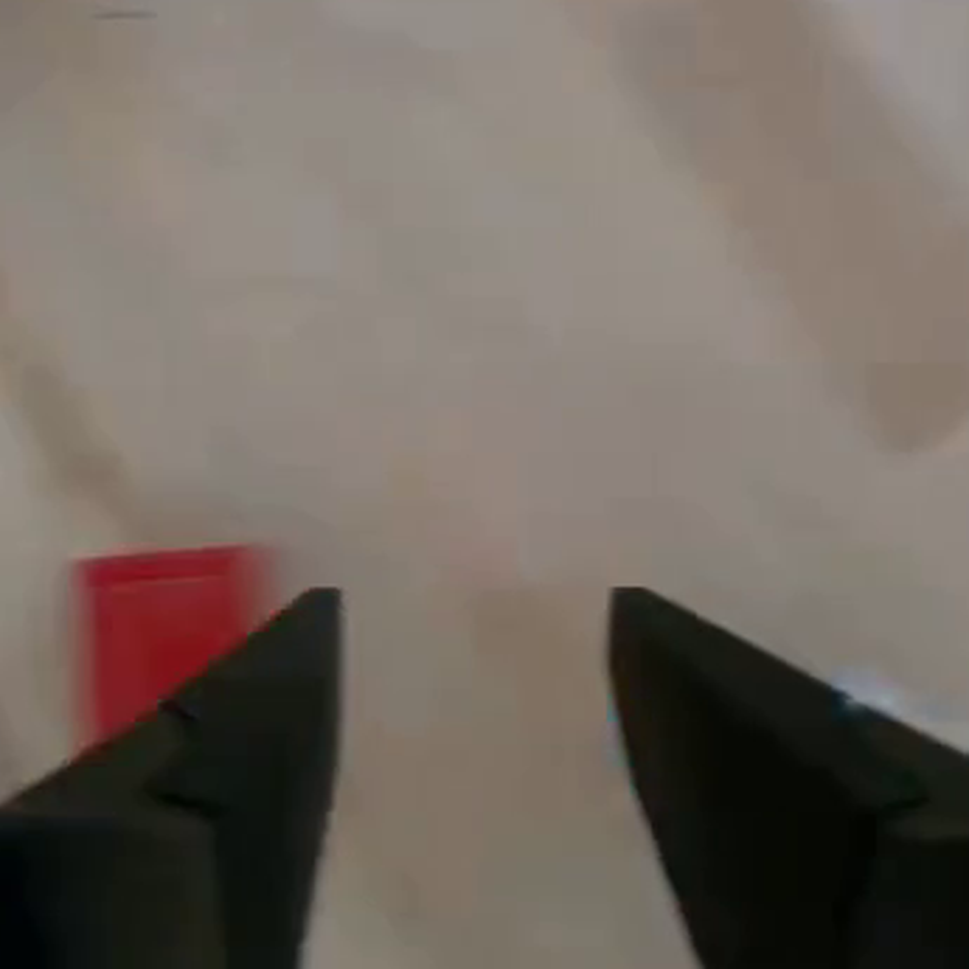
Operator: Measured only along the gripper's pointing direction, how far away from the fingertips is the red block located at <172, 602>? (in centimetres) Just the number.
Robot: 7.4
Operator: left/right distance from the fingertips to the red block located at <172, 602>
(in centimetres) Just the number. Positive means right.
Robot: -5.6
